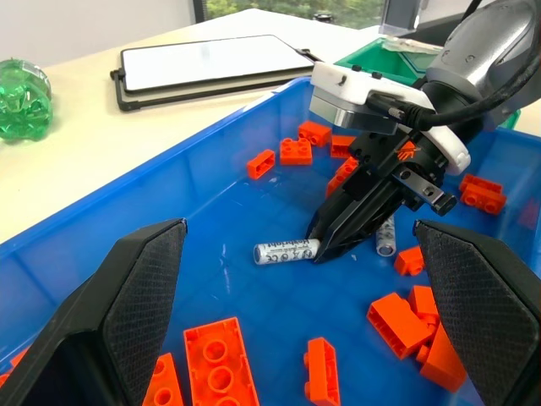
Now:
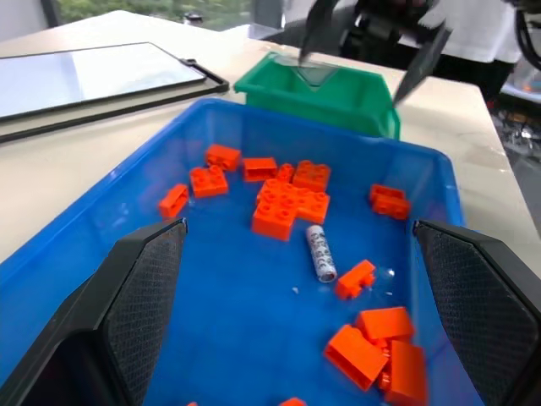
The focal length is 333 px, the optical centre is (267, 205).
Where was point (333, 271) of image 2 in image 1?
[392, 246]
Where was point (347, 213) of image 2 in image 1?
hidden
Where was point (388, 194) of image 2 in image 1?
[482, 185]
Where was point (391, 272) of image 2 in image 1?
hidden
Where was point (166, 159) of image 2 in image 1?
[259, 125]
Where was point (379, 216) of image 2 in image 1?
[467, 207]
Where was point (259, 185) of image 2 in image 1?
[343, 161]
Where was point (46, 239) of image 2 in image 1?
[151, 166]
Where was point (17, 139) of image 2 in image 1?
[153, 106]
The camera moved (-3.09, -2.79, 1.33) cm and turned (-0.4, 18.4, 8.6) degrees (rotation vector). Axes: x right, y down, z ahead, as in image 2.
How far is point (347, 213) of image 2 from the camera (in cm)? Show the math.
Match in image 1: hidden, so can't triangulate
Depth by eye: about 29.7 cm
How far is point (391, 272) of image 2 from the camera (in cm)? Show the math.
Match in image 1: hidden, so can't triangulate
Depth by eye: about 24.9 cm
